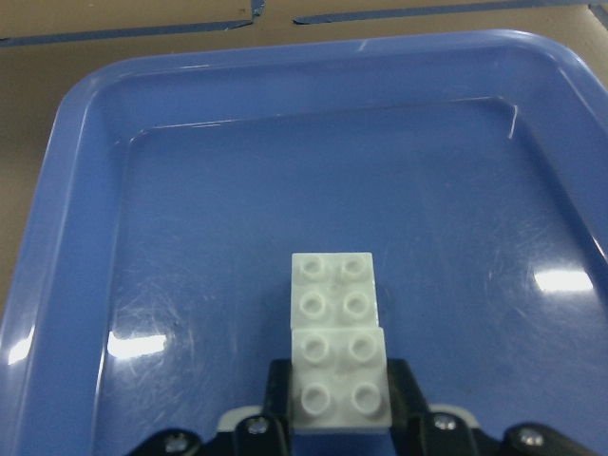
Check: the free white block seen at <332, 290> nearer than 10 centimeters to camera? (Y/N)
N

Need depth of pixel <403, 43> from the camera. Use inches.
Close to 9.4 inches.

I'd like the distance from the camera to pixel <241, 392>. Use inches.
Approximately 6.6 inches.

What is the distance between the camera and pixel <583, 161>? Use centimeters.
Roughly 21.2 centimeters from the viewpoint.

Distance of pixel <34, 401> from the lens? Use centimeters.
14.0 centimeters, roughly.

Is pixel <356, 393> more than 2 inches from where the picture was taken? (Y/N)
Y

